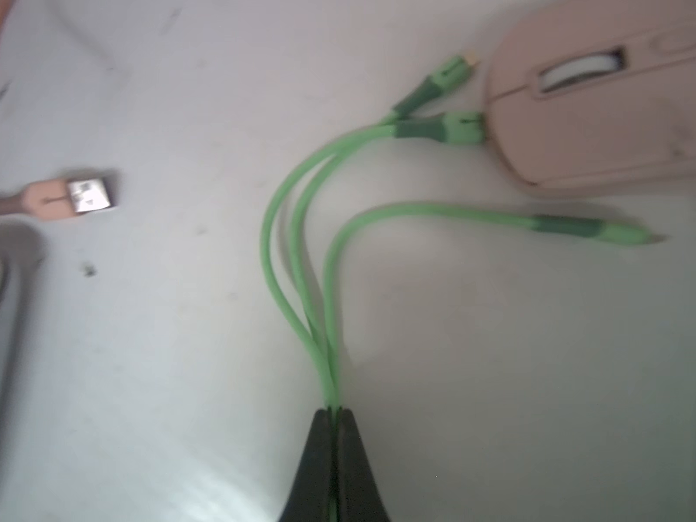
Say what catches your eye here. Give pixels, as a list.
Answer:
- green cable (297, 253)
- pale pink wireless mouse (619, 98)

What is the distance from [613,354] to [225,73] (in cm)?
16.9

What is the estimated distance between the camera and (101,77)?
12.0 centimetres

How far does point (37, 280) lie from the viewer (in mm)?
108

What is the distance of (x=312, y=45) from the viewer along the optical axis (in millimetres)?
118

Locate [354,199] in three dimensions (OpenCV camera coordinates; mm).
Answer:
(2, -21, 108)

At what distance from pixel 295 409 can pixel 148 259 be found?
0.247ft

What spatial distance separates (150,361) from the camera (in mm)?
103

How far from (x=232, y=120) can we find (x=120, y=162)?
0.048 metres

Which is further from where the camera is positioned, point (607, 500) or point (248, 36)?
point (248, 36)

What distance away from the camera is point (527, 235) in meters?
0.104

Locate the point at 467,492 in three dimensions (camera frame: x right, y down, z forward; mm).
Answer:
(37, 68, 95)

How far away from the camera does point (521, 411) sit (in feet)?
0.319

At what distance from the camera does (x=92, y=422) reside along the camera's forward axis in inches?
3.96

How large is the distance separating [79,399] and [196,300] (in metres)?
0.054

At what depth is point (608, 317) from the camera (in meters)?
0.100

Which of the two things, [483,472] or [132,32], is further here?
[132,32]
